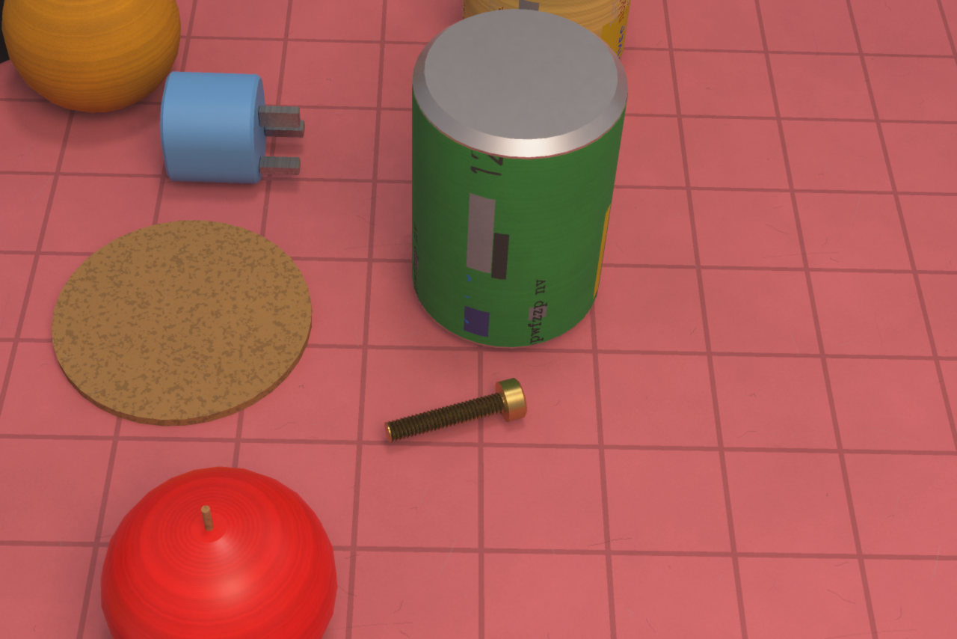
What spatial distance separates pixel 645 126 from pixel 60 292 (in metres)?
0.26

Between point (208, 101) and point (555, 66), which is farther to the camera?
point (208, 101)

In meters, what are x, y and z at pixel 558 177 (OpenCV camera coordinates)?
(0.027, -0.047, 0.499)

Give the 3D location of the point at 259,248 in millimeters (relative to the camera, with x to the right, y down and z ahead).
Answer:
(-87, -28, 595)

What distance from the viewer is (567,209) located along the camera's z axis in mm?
514

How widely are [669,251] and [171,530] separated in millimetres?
252

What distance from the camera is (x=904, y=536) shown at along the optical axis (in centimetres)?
52.6

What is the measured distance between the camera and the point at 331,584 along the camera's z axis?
46.1 centimetres

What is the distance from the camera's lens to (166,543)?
439 mm

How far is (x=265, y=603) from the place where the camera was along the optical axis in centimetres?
43.7

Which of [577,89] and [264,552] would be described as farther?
[577,89]

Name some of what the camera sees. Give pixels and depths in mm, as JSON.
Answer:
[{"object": "can", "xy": [513, 174], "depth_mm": 495}, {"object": "bolt", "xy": [463, 411], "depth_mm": 540}]

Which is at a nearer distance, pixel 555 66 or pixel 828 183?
pixel 555 66

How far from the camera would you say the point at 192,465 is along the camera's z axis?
0.53m

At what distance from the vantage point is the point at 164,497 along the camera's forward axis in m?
0.45

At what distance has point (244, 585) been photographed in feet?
1.43

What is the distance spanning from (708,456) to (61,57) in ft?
0.98

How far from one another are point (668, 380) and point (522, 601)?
0.11 m
